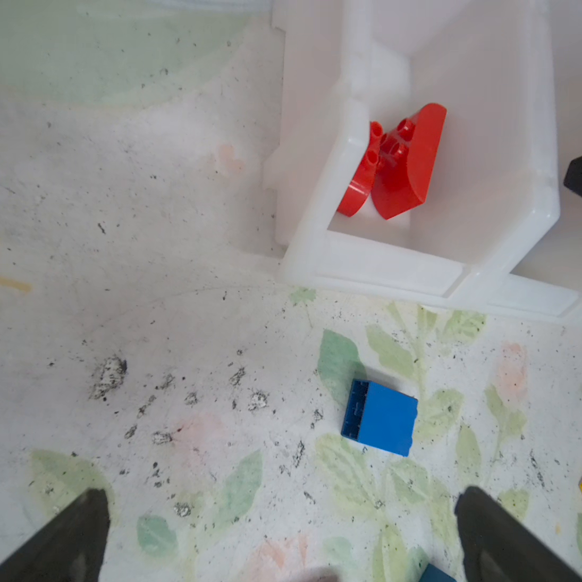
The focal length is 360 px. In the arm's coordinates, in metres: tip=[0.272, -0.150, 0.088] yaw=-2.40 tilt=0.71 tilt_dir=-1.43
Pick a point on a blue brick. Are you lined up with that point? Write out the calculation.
Blue brick: at (380, 417)
Going straight down, the gripper lands at: (212, 442)
Gap right in the image ~ 0.088 m
Gap up in the image ~ 0.005 m
Image right, in the arm's axes = (cos(yaw), sin(yaw)) = (cos(-2.40), sin(-2.40)) = (-0.737, -0.675)
Image up, in the arm's axes = (-sin(yaw), cos(yaw)) = (0.675, -0.737)
Move = gap right * image right + gap up * image up = 0.088 * (-0.737, -0.675) + 0.005 * (0.675, -0.737) = (-0.061, -0.063) m
Goal = tip + move = (0.272, -0.150) + (-0.061, -0.063) = (0.211, -0.213) m
Length of the move = sqrt((-0.061)**2 + (-0.063)**2) = 0.088 m
Lined up (within 0.02 m)? 0.088 >= 0.02, so no
